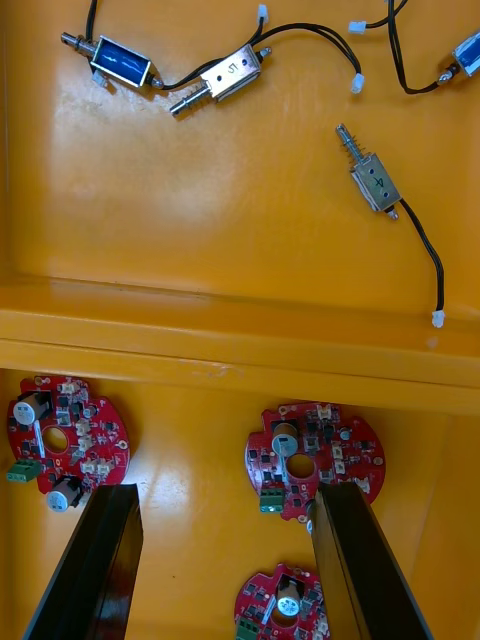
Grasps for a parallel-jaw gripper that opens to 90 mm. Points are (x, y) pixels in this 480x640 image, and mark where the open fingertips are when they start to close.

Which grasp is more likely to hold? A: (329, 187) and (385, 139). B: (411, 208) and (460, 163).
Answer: A

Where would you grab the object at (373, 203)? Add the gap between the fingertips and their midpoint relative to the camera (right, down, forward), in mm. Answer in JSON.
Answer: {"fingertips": [[334, 187], [388, 148]], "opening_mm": 37, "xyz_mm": [75, -81, 224]}

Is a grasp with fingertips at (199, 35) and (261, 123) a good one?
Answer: Yes

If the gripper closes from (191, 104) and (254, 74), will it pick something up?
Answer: No

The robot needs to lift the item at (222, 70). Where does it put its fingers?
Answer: [[197, 59], [230, 120]]

